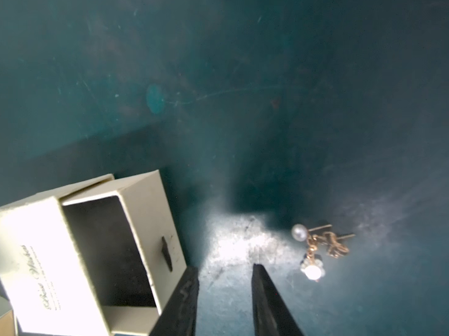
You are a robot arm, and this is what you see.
[request] Would the gripper have to move left or right to meet the open cream drawer box at (31, 262)?
[reply] Left
[request] What is the depth gap between the gripper fingertips and the open cream drawer box at (31, 262), along the approach direction only? Roughly is fine.
[reply] Approx. 19 mm
